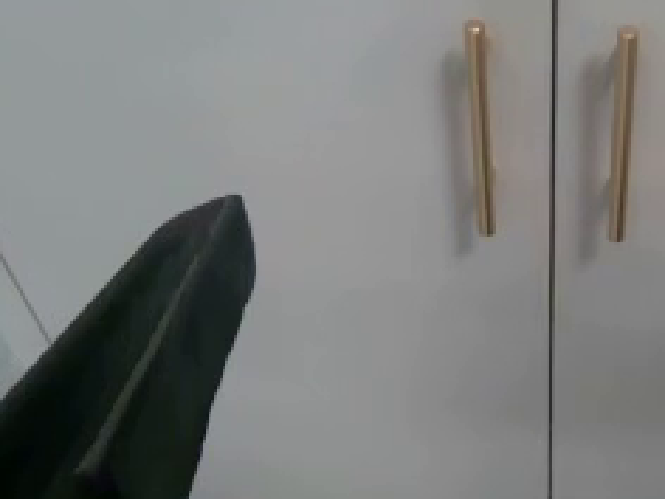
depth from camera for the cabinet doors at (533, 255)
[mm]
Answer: Roughly 589 mm from the viewpoint.
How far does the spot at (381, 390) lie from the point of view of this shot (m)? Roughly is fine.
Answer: It's roughly 0.72 m from the lens.
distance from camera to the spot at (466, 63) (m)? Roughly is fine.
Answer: I'd estimate 0.50 m.
